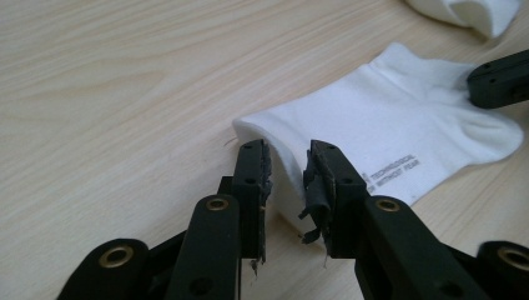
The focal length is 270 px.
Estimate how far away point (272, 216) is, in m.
0.126
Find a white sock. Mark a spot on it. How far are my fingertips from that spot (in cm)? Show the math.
Where the fingertips would meet: at (287, 168), depth: about 11.4 cm
White sock: at (396, 115), depth: about 16.1 cm
Ahead = object depth - fingertip depth = 16.1 - 11.4 = 4.7 cm
Right of the fingertips: about 6.9 cm
Down from the fingertips: about -2.8 cm
Distance = sqrt(ahead^2 + right^2 + down^2) = sqrt(4.7^2 + 6.9^2 + (-2.8)^2) = 8.8 cm
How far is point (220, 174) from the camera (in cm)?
13.4
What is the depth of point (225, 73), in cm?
16.4
